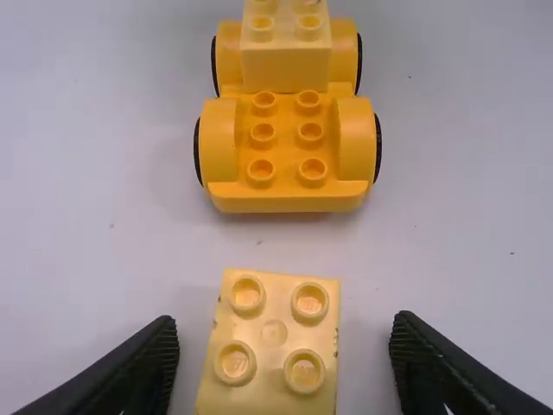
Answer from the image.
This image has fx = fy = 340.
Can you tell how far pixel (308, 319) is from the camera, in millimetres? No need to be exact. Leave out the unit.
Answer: 83
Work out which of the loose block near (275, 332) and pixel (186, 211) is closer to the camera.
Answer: loose block near (275, 332)
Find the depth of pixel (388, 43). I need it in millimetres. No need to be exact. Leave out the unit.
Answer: 178
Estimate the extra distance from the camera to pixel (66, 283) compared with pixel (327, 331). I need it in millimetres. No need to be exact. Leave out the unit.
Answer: 28
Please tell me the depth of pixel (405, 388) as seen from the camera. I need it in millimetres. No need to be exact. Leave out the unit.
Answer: 85
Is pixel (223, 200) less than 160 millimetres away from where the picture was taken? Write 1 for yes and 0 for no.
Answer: 1
